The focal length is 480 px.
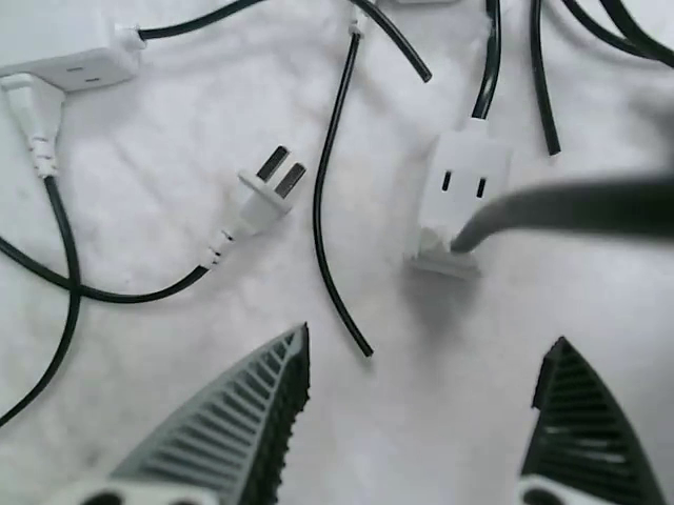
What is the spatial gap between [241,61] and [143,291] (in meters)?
0.092

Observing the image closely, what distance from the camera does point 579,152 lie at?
6.34 inches

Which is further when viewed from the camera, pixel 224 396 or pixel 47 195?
pixel 47 195

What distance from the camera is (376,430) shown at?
173 mm

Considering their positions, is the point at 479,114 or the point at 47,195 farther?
the point at 47,195

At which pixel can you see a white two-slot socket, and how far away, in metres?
[460,189], 0.160 metres

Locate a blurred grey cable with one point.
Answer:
(579, 205)

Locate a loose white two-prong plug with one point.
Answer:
[258, 200]

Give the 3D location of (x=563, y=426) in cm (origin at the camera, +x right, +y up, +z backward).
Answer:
(4.4, -3.4, -9.0)

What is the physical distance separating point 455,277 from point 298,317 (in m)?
0.058

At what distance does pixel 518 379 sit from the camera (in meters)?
0.168

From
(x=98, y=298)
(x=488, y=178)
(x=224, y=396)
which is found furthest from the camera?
(x=98, y=298)

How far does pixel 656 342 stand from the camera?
16.3 cm

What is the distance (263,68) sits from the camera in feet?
0.559

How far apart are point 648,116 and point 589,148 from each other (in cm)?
2.1

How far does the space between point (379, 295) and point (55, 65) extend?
0.144m

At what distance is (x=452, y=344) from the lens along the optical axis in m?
0.170

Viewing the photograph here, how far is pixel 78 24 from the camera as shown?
17.0cm

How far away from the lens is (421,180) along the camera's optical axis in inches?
6.58

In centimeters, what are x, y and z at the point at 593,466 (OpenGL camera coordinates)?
(4.5, -3.7, -8.1)
